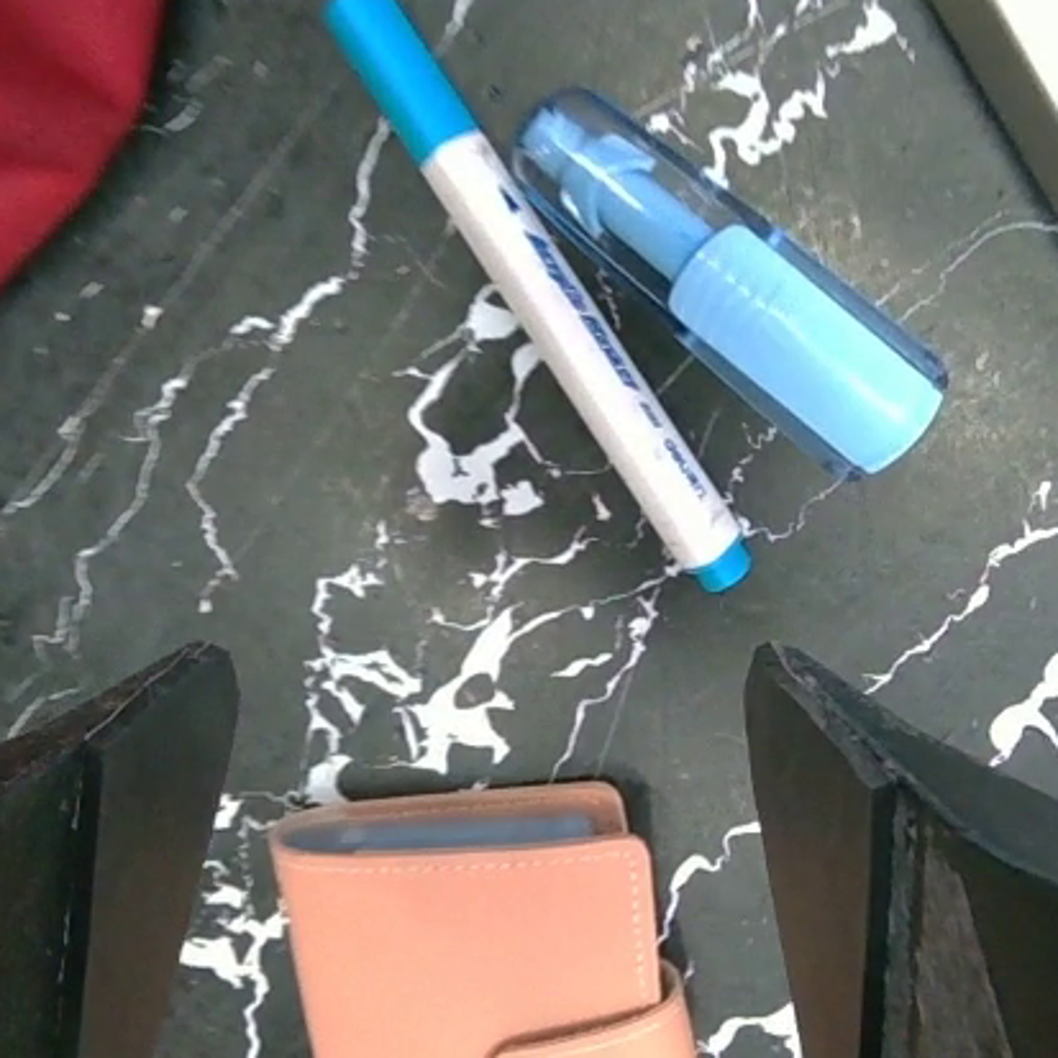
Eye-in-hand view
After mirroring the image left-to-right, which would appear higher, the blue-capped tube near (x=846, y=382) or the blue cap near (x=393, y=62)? the blue cap
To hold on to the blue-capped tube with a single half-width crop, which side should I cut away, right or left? left
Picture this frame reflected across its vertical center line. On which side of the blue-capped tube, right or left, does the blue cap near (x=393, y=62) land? right
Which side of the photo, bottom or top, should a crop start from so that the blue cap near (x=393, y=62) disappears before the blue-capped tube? top
